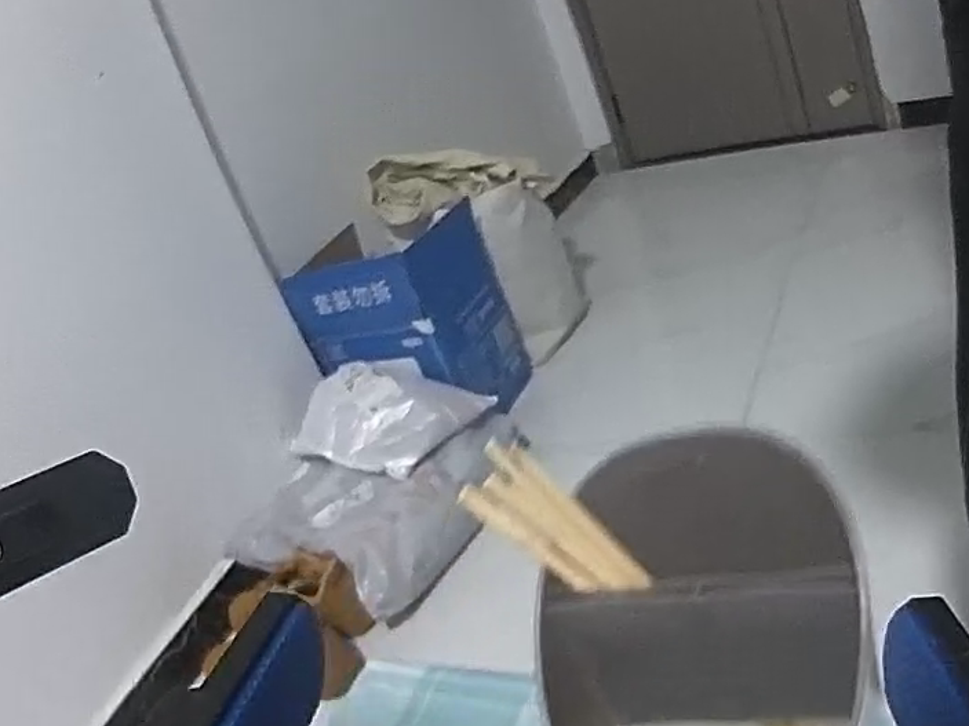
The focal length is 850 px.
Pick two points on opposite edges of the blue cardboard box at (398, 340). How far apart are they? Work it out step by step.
Physical size ~ 34.8 cm
Edges: (326, 372), (504, 296)
Size in the image = sqrt((504 - 326)**2 + (372 - 296)**2) = 194 px
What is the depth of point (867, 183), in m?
1.986
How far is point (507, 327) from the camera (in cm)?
156.6
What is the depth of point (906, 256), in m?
1.604
